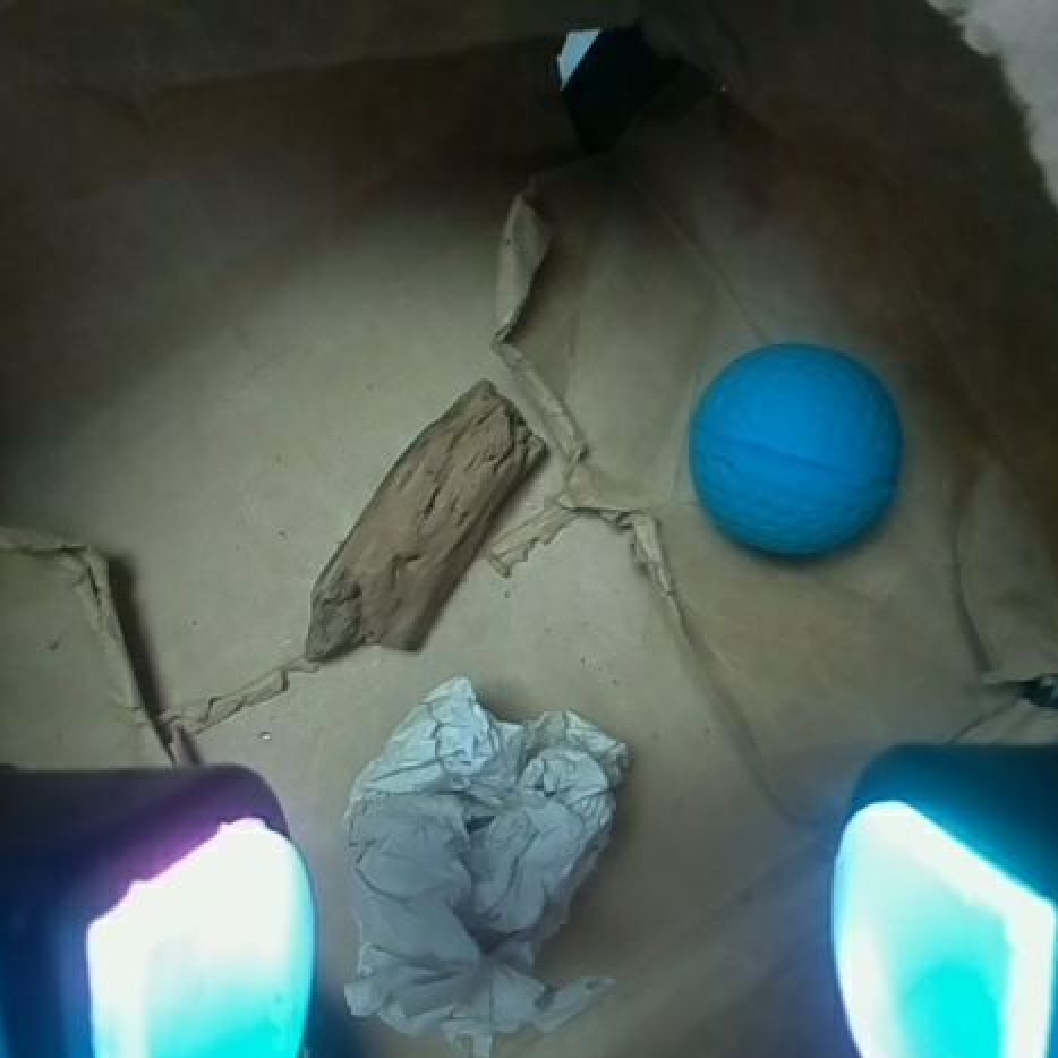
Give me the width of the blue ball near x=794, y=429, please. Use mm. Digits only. 39
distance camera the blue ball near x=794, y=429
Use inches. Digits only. 5.3
